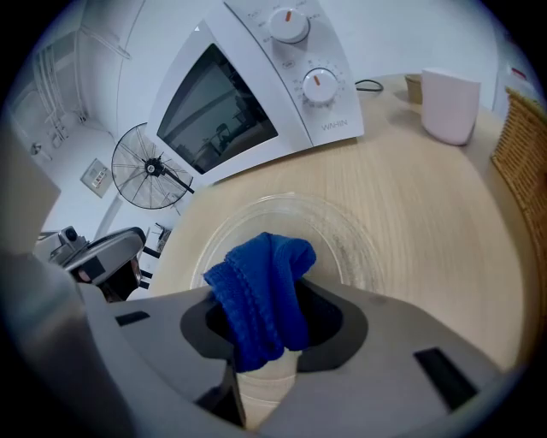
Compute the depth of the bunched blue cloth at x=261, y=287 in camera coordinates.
Approximately 7.3cm

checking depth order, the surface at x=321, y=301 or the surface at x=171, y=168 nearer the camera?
The surface at x=321, y=301

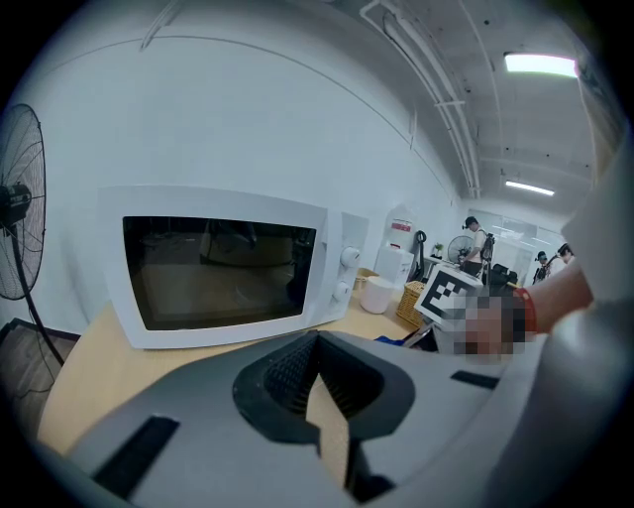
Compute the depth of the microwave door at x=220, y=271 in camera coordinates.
Approximately 18.2cm

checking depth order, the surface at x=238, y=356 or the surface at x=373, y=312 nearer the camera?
The surface at x=238, y=356

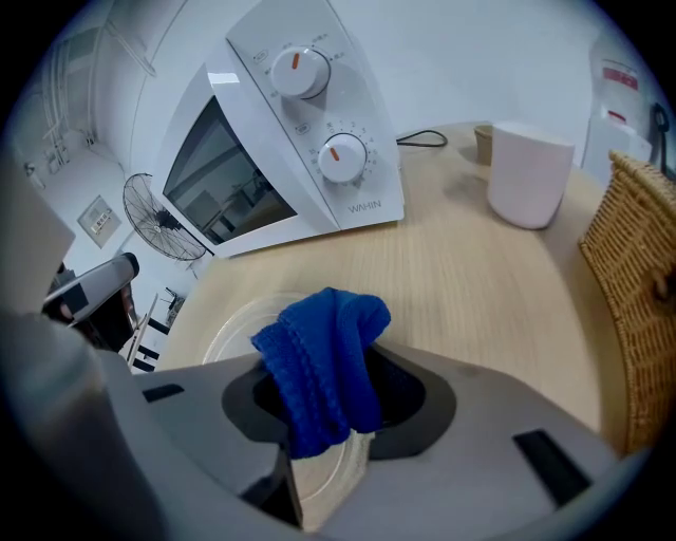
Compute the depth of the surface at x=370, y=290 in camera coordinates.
Approximately 15.0cm

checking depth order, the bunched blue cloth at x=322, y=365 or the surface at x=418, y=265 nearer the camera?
The bunched blue cloth at x=322, y=365

